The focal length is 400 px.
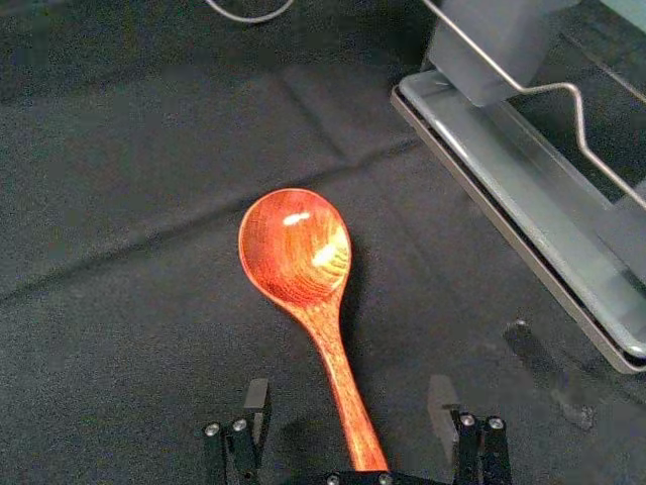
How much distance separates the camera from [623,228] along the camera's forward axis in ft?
0.635

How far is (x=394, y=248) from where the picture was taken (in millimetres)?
244

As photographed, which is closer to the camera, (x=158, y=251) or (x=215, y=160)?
(x=158, y=251)

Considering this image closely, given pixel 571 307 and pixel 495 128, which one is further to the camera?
pixel 495 128

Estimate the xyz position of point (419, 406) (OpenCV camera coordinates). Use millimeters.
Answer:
(49, 82, 199)

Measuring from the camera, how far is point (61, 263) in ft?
0.722

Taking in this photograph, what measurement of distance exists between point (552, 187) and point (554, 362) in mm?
114

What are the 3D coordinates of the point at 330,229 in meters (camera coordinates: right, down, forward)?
(0.005, -0.008, 0.228)

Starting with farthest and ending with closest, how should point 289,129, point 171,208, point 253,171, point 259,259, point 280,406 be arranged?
point 289,129
point 253,171
point 171,208
point 259,259
point 280,406

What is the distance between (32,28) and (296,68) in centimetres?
21.1

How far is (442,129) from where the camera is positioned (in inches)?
10.86

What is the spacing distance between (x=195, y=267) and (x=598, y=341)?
0.230 m

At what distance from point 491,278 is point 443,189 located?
0.069m

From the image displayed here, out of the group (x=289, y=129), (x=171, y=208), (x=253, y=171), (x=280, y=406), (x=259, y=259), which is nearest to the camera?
(x=280, y=406)

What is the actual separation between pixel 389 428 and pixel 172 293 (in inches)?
5.25

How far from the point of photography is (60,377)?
192 millimetres

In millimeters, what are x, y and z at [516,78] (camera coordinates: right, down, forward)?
(118, -100, 239)

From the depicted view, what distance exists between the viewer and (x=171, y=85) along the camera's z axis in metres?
0.298

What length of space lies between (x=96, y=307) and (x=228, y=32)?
0.255 m

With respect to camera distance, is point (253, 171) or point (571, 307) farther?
point (253, 171)

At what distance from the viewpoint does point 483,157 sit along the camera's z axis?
0.268 m

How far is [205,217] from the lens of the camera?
243 millimetres

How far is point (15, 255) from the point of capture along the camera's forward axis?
0.220 meters
